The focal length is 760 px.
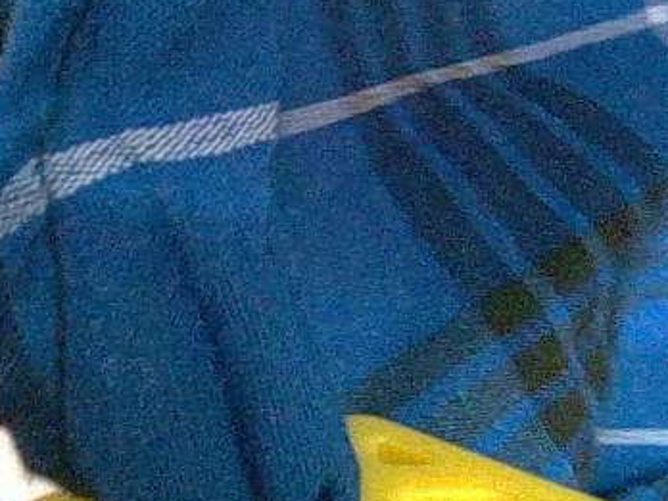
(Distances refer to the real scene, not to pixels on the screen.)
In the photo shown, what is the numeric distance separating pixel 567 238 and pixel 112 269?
0.099 metres

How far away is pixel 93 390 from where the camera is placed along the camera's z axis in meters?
0.060

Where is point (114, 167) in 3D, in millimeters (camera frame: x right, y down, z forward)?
(-20, -7, 67)

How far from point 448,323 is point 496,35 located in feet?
0.191

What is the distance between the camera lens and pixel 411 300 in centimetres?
13.5

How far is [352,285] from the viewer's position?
13.4 centimetres

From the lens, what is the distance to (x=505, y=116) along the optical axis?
0.147 meters

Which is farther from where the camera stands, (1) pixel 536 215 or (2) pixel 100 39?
(1) pixel 536 215

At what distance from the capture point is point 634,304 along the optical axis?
0.485 feet

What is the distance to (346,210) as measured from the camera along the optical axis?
0.138 meters

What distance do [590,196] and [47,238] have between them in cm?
10.8

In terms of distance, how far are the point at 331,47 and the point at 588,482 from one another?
99mm

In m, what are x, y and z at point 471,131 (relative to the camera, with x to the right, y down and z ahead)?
(0.026, -0.023, 0.145)

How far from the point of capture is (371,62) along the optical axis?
0.142 meters

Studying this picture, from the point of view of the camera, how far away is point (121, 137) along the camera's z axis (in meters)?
0.069

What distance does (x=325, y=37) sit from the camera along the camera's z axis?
0.452 feet

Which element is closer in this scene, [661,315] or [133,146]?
[133,146]

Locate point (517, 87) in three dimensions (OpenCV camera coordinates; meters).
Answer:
(0.036, -0.032, 0.149)

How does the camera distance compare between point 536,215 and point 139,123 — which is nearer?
point 139,123

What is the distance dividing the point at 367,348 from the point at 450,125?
0.151 ft
